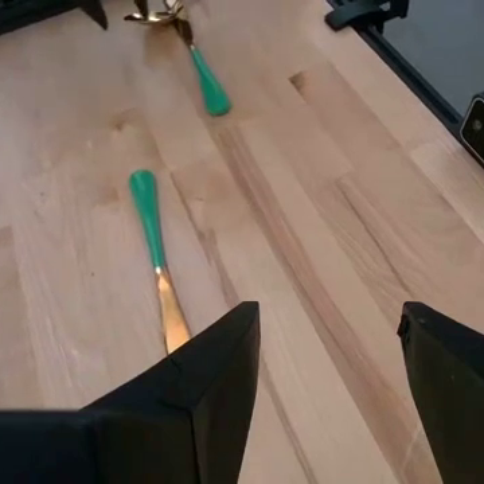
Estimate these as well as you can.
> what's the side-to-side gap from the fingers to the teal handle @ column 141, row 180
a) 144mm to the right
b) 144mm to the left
b
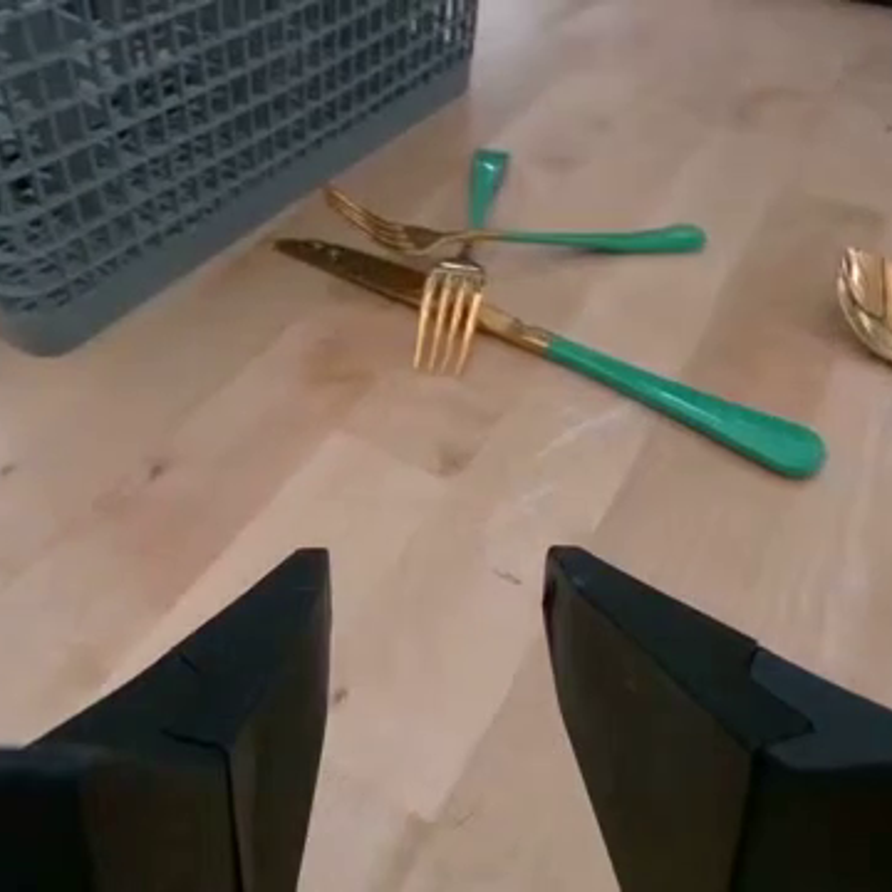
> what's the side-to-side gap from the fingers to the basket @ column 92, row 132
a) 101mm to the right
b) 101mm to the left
b
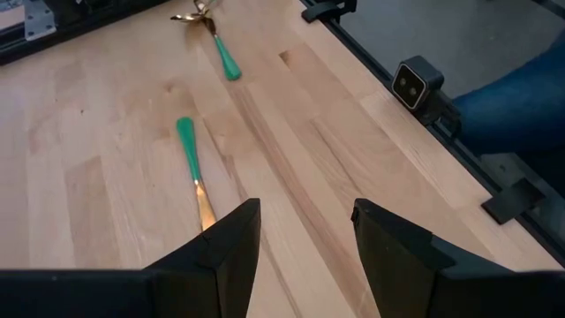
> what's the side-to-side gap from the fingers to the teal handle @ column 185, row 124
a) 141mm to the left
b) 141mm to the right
a
